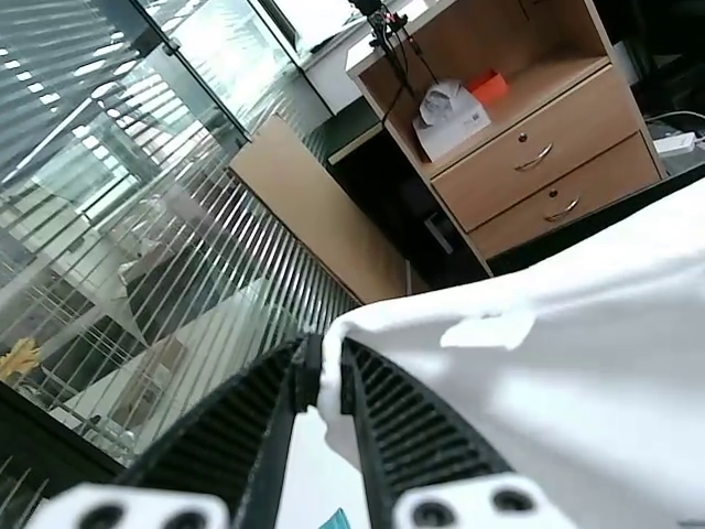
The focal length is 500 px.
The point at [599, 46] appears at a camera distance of 1.342 metres.
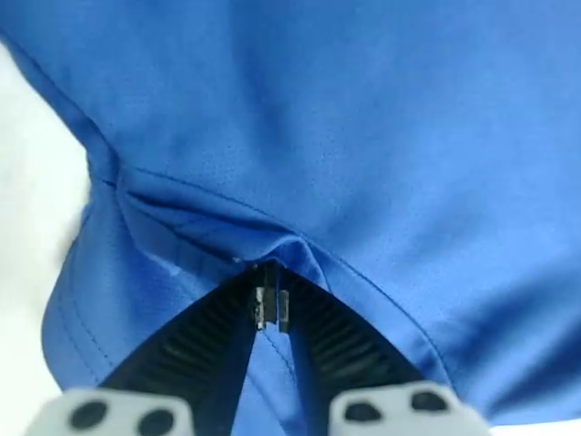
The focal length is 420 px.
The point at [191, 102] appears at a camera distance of 0.111 metres.
